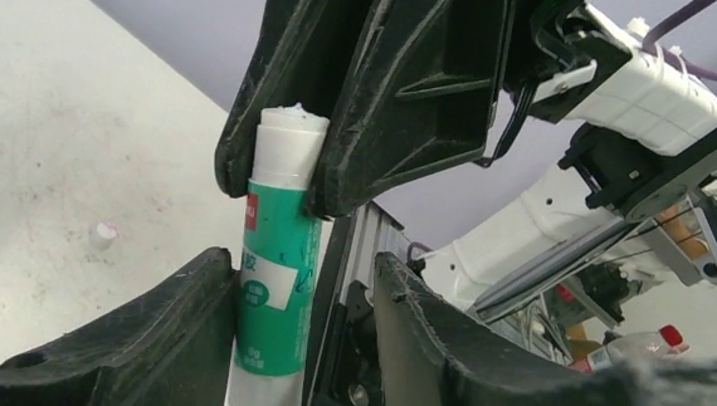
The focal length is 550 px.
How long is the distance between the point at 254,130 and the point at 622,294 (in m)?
1.637

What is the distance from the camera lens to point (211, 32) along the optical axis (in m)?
0.804

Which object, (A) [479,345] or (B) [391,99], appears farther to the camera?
(B) [391,99]

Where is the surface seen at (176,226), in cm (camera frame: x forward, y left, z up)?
(60.0, 20.5, -2.7)

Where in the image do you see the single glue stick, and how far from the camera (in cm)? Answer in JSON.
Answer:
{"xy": [274, 294], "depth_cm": 12.9}

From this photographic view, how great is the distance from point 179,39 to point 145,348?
0.821 meters

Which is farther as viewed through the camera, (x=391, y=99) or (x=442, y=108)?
(x=442, y=108)

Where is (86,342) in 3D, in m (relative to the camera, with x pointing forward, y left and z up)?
(0.081, 0.042, -0.022)

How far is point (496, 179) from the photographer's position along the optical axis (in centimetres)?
88.6

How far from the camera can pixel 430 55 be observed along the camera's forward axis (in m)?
0.162

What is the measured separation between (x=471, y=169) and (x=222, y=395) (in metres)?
0.787

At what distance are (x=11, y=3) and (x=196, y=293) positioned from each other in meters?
0.702

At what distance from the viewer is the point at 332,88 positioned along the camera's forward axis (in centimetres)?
17.2

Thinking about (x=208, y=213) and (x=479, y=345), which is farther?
(x=208, y=213)

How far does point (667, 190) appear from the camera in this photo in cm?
48.2

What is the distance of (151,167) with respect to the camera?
2.058 ft

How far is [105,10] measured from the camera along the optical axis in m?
0.802

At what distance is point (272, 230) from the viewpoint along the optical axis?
12.6cm
